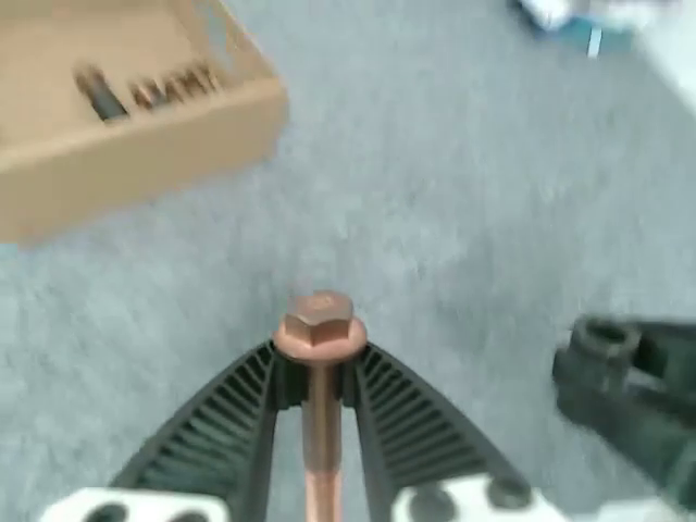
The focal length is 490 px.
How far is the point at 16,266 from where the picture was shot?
29.0 centimetres

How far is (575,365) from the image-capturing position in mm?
157

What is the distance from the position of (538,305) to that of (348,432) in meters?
0.185

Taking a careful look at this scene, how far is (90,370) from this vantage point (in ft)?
0.895

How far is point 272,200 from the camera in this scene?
1.181 feet

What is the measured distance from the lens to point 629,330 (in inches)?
6.56

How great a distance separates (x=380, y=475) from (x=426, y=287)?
0.279 meters

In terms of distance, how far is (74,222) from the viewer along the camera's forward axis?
1.014 ft

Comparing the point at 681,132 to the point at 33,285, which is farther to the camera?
the point at 681,132

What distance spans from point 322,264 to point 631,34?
53.0cm

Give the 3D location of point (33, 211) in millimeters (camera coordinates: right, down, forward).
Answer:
(-179, -29, 281)

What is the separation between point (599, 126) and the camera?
0.509 meters

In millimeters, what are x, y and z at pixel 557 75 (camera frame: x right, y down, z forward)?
(229, -202, 536)

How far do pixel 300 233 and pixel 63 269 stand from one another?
5.91 inches

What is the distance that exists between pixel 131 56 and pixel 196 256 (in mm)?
186

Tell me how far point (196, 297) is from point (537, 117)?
375 millimetres

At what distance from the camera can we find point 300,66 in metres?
0.436

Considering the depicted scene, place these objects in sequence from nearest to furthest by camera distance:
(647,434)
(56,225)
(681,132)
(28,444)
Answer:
(647,434) < (28,444) < (56,225) < (681,132)

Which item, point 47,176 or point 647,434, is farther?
point 47,176

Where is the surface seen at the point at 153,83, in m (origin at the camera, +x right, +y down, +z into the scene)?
(-0.142, -0.131, 0.363)

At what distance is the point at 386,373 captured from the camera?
4.36 inches

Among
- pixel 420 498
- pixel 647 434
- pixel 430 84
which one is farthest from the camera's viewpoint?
pixel 430 84

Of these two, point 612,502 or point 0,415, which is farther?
point 612,502
